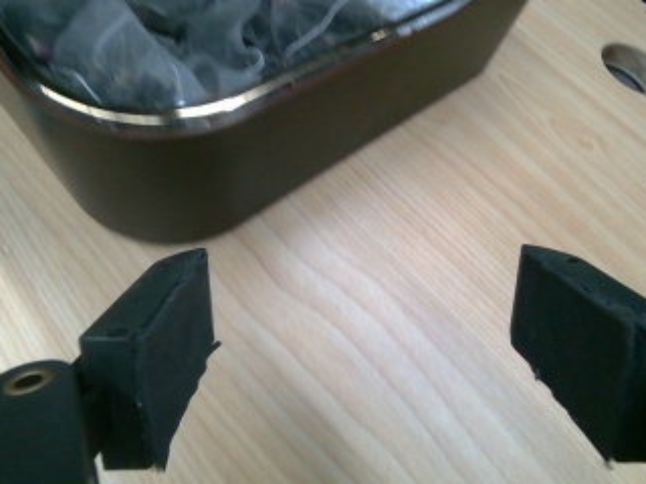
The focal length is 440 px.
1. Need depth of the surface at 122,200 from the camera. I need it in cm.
14.1 cm
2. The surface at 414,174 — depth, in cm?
20.9 cm
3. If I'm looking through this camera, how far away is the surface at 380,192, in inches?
7.9 in
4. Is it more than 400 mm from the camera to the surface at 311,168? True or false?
false
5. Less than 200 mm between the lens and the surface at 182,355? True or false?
true
